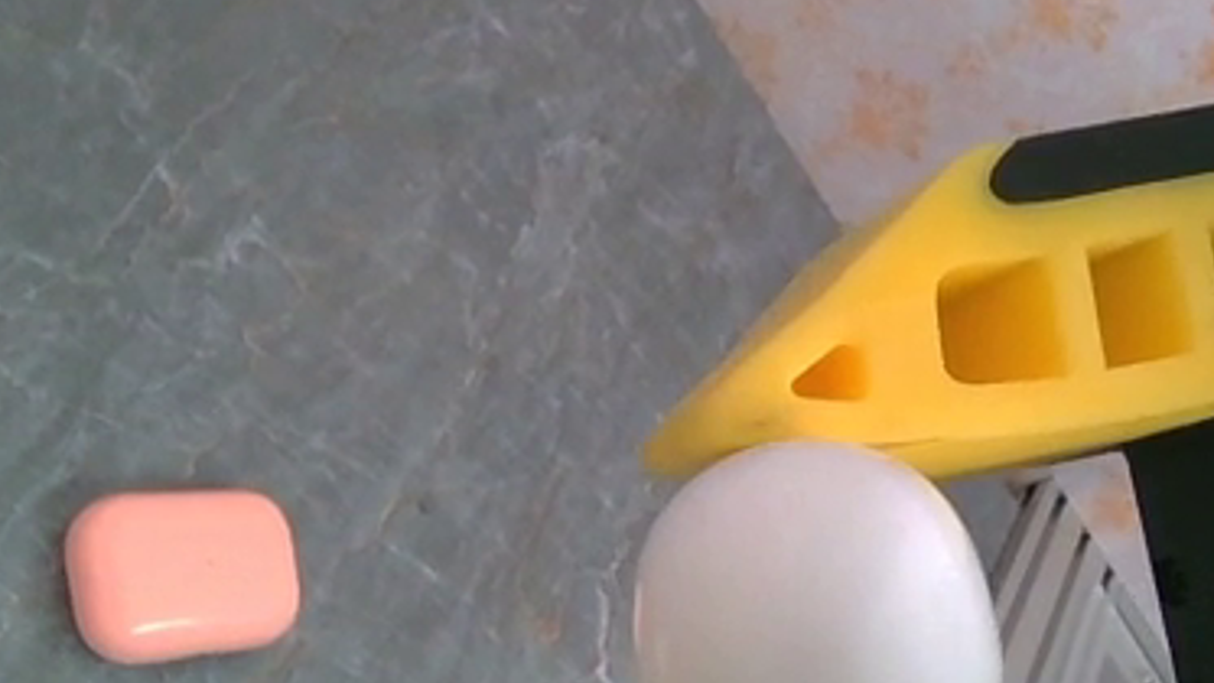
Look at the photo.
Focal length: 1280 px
Prompt: Determine the physical width of the pink case. [metres]
Response: Approx. 0.058 m.

